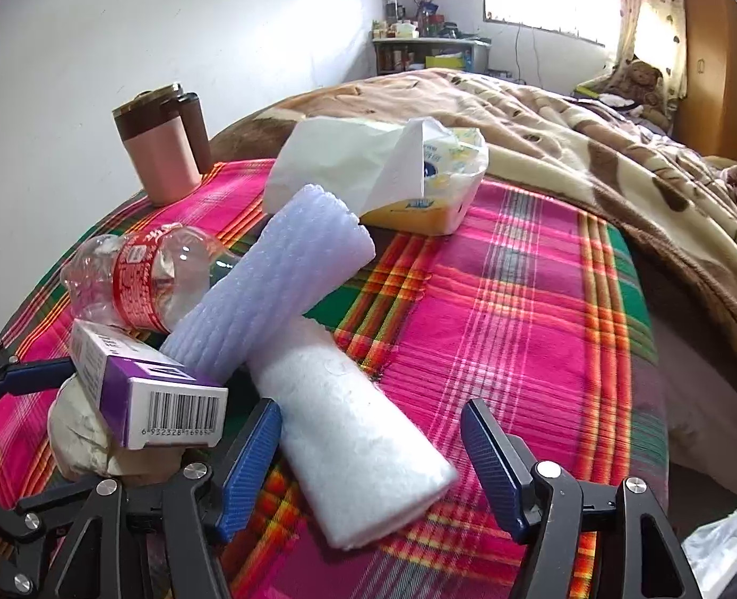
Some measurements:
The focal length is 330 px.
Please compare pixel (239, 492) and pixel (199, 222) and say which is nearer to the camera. Pixel (239, 492).
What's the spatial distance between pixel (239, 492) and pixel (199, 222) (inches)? 10.1 inches.
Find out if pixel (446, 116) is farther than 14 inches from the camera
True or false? True.
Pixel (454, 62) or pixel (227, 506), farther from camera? Pixel (454, 62).
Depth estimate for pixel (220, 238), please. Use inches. 9.4 inches.
